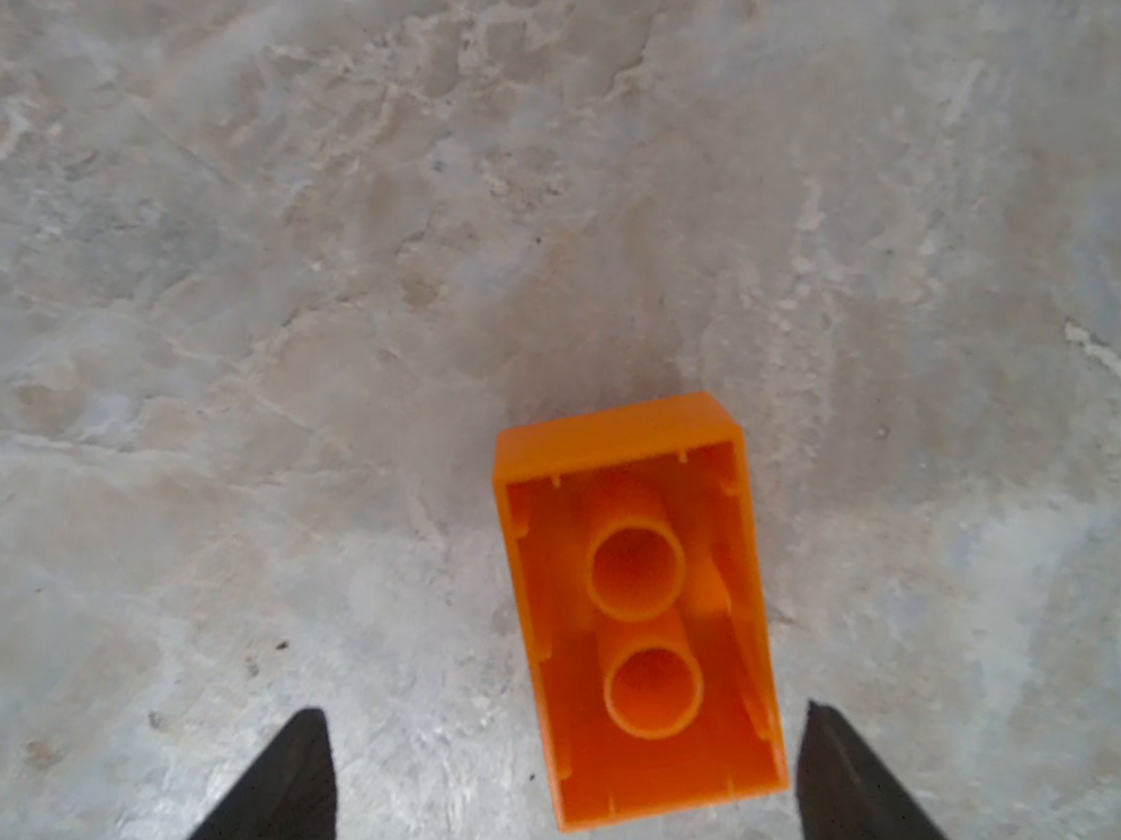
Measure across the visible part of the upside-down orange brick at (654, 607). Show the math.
Actual size ≈ 3.2 cm
Edges: (523, 632), (760, 587)
Size in pixels = √((760 − 523)² + (632 − 587)²) = 241 px
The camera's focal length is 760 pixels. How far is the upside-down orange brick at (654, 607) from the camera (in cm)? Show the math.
Depth = focal length × actual size ÷ size in pixels = 760 × 3.2 ÷ 241 = 10.1 cm
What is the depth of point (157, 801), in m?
0.130
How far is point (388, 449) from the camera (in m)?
0.124
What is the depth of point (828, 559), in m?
0.129
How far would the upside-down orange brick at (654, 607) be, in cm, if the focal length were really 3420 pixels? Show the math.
Depth = focal length × actual size ÷ size in pixels = 3420 × 3.2 ÷ 241 = 45.4 cm
